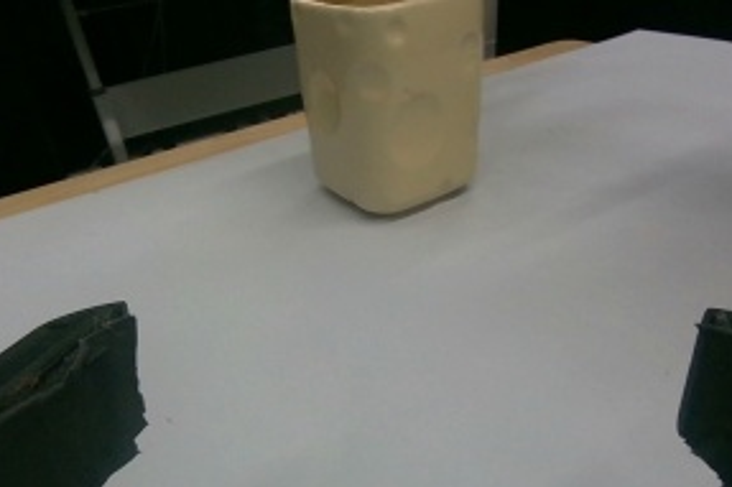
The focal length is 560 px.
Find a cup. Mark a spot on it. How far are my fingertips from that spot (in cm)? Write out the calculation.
Where the fingertips would meet: pixel (404, 343), depth ≈ 11.4 cm
Cup: pixel (388, 52), depth ≈ 26.2 cm
Forward = object depth − fingertip depth = 26.2 − 11.4 = 14.8 cm
Right of the fingertips ≈ 0.5 cm
Down from the fingertips ≈ -12.8 cm
Total distance = √(forward² + right² + down²) = √(14.8² + 0.5² + (-12.8)²) = 19.6 cm
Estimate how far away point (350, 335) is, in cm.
24.2
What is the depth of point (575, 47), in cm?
60.7
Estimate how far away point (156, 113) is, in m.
1.633
